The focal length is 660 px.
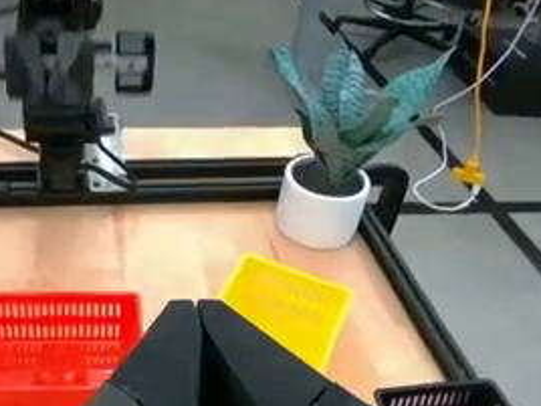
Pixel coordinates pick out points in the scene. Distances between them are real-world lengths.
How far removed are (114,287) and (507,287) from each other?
1.643m

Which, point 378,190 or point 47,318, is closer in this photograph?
point 47,318

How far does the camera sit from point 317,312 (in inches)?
25.84

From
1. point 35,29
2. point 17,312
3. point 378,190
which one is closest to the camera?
point 35,29

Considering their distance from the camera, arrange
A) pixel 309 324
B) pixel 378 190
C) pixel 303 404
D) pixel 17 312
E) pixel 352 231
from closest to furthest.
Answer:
1. pixel 303 404
2. pixel 17 312
3. pixel 309 324
4. pixel 352 231
5. pixel 378 190

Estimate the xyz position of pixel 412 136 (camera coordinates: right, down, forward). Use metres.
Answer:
(0.538, -0.260, 2.768)

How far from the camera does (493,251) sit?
221.4 centimetres

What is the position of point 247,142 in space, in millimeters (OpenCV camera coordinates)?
(-37, -85, 945)

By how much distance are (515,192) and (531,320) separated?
26.48 inches

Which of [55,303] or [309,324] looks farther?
[309,324]

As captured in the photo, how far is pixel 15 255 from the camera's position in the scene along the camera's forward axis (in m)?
0.687

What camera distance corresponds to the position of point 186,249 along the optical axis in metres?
0.746

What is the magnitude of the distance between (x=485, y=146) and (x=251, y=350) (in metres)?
2.835

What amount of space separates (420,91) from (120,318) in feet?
1.271

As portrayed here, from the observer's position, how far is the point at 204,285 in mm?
705

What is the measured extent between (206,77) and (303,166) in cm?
225.4

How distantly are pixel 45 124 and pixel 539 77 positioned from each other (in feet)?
8.766

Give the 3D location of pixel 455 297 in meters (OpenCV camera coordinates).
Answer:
(0.504, 0.271, 1.999)

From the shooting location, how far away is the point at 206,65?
10.065 ft

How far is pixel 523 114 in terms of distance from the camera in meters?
3.076

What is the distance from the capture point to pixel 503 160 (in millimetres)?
2720

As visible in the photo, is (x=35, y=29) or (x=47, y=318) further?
(x=47, y=318)

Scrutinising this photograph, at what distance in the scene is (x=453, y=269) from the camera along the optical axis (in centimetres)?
211.1
